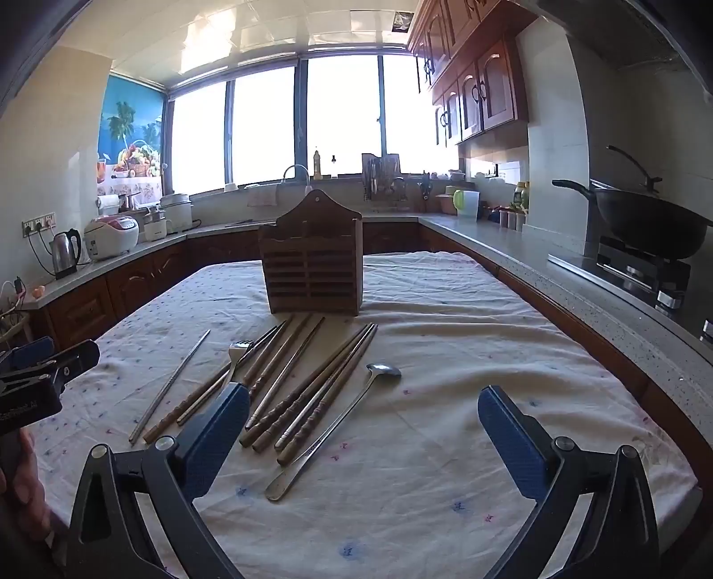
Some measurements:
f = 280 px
1. How much distance separates the camera from the spot at pixel x=239, y=309? A rough figure will do. Spell it out.
seventeen inches
2. For this image, is the camera closer to the spot at pixel x=332, y=516 or not, when compared with the spot at pixel x=303, y=96? True or false?
true
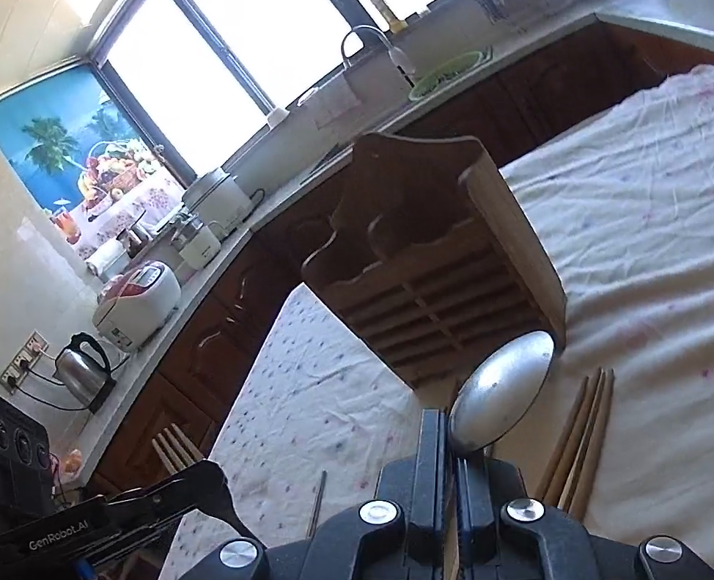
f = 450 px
3. How much distance separates the camera from the spot at pixel x=190, y=247? A rough figure will do. Spell it out.
seventy inches
4. For this image, is the camera closer to the spot at pixel x=693, y=9 or not, when compared with the spot at pixel x=416, y=317? True or false?
false
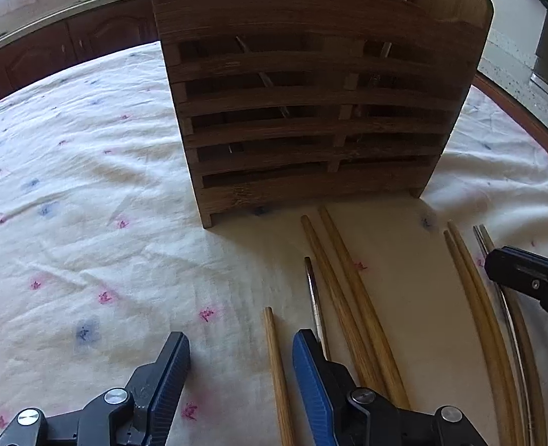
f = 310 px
5. How much distance separates the camera from the spot at pixel x=255, y=324? A rough figure will do. Spell it out.
five inches
6. For this image, is the camera closer to the spot at pixel x=361, y=192 or not, when compared with the spot at pixel x=17, y=393? True or false?
false
